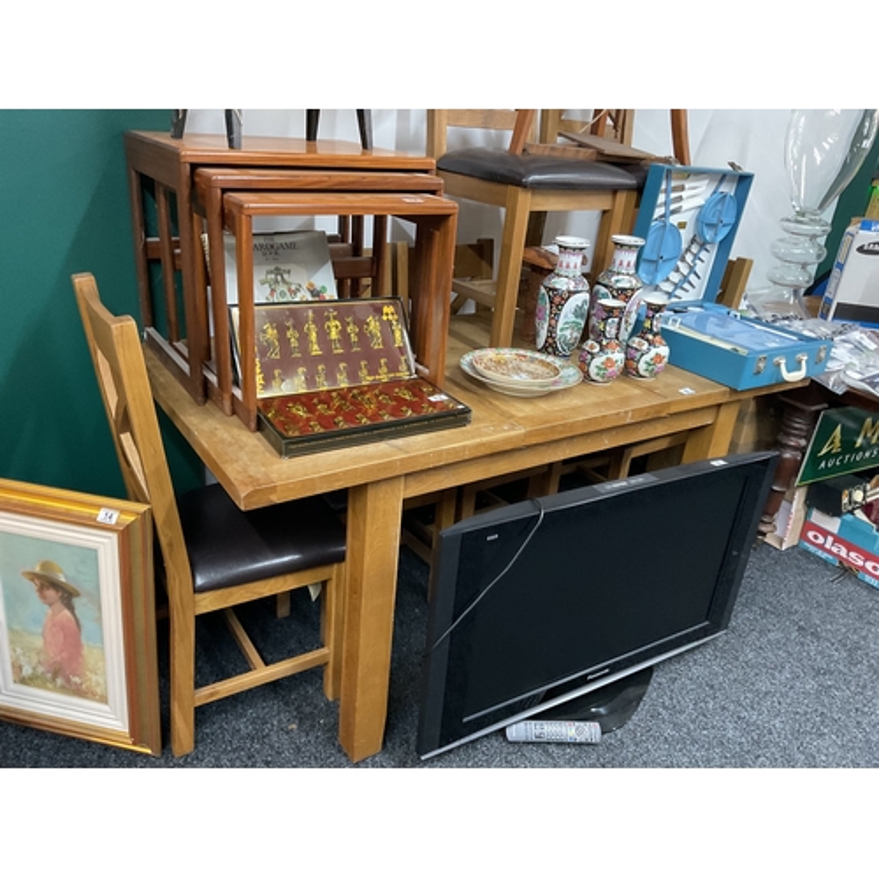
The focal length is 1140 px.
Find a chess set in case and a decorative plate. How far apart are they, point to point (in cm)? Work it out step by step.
Chess set in case: pixel (341, 377), depth ≈ 217.7 cm
Decorative plate: pixel (526, 391), depth ≈ 223.7 cm
Difference across the image ≈ 35.8 cm
Depth difference = 223.7 − 217.7 = 6.0 cm
Total distance = √(difference across the image² + depth difference²) = √(35.8² + 6.0²) = 36.3 cm
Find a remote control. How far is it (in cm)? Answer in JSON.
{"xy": [556, 732], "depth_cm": 234.4}
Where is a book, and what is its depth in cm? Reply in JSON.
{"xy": [283, 268], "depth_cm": 225.1}
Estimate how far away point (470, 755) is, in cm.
231.6
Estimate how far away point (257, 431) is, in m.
2.04
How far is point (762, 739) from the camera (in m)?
2.41
